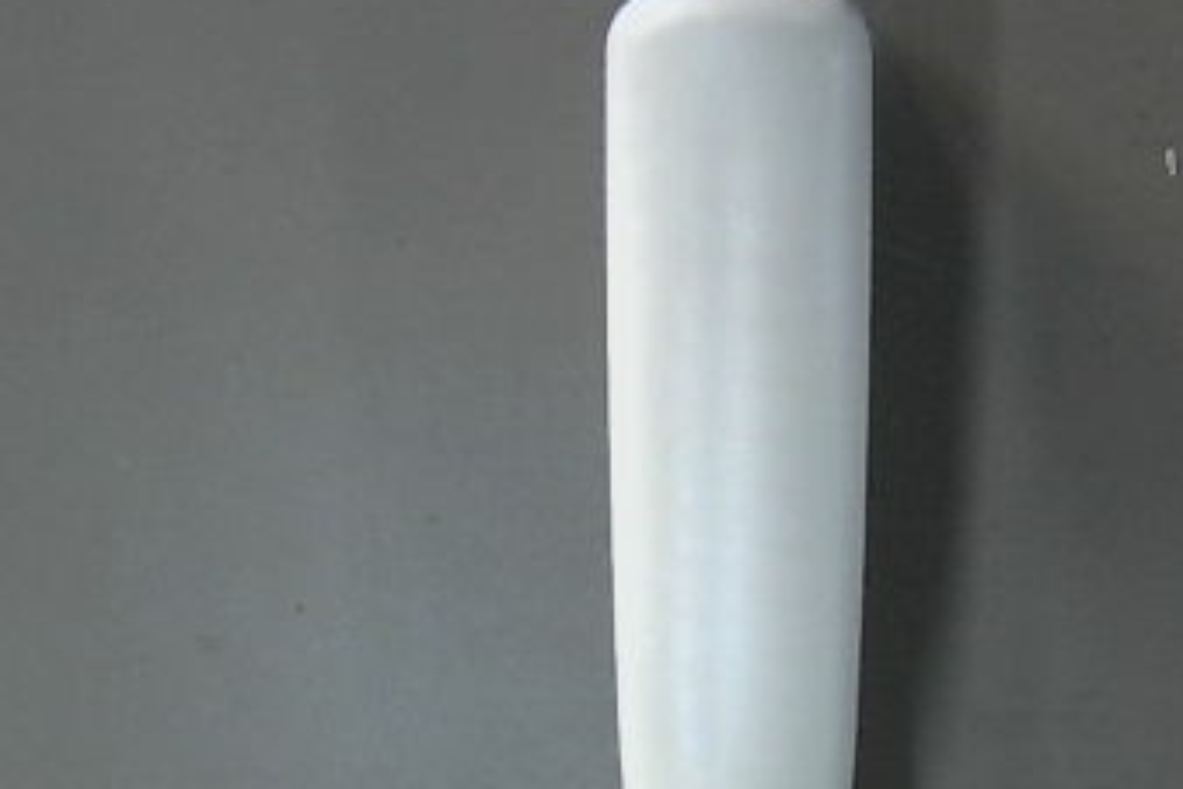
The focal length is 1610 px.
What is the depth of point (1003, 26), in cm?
27.2
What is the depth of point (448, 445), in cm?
29.8
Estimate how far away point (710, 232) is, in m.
0.23
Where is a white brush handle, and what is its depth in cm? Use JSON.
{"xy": [738, 96], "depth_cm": 22.3}
